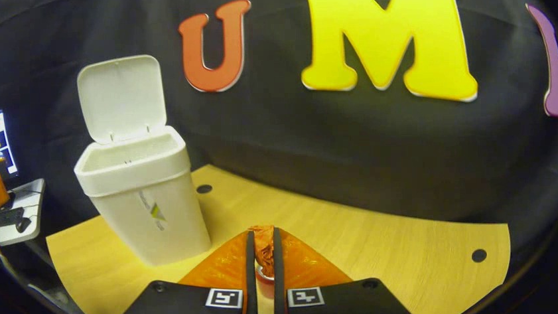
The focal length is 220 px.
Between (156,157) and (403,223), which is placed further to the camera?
(403,223)

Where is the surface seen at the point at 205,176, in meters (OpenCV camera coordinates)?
(-0.261, 0.082, 0.725)

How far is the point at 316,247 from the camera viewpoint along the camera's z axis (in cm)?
43.1

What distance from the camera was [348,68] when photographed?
0.352 m

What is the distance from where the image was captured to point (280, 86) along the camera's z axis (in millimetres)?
449

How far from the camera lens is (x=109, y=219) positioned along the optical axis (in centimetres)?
24.9

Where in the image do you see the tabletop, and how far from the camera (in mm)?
(383, 249), 394 mm

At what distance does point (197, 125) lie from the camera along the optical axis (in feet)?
2.114

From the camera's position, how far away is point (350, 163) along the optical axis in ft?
1.522

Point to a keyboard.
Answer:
(12, 213)

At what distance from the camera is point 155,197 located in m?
0.289

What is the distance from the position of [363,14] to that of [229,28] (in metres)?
0.325

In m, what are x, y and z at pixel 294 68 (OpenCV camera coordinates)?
(0.035, -0.209, 0.411)

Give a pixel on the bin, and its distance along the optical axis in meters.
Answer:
[140, 210], 0.280 meters

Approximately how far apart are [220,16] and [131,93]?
0.315 m

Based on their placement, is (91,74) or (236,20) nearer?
(91,74)

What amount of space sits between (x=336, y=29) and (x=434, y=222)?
57.7 centimetres

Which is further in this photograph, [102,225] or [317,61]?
[102,225]

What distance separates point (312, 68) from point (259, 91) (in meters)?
0.150

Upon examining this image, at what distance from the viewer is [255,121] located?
53.1 centimetres
